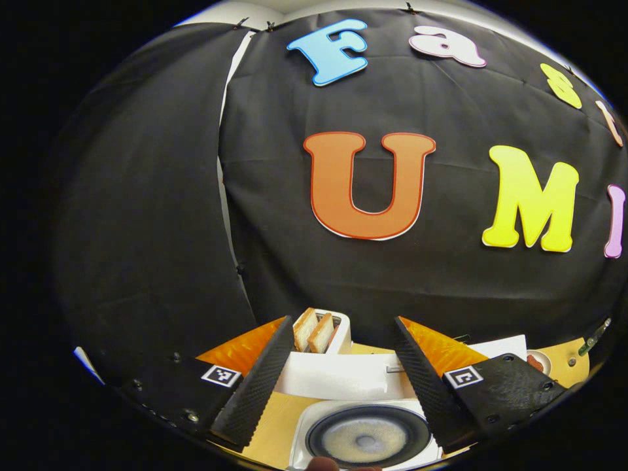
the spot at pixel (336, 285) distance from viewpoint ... 528 mm
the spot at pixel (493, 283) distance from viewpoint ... 363 mm
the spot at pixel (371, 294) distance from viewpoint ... 496 mm
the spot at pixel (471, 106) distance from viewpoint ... 283 mm
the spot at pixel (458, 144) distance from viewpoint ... 331 mm
